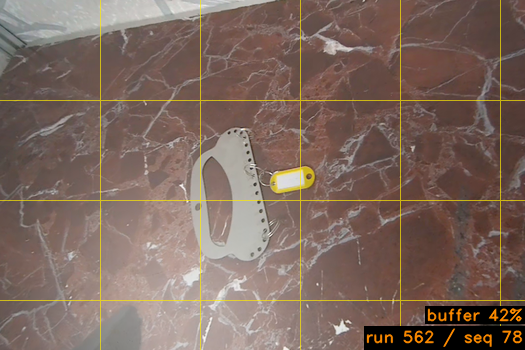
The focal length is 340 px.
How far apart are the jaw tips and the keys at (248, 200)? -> 0.273 metres
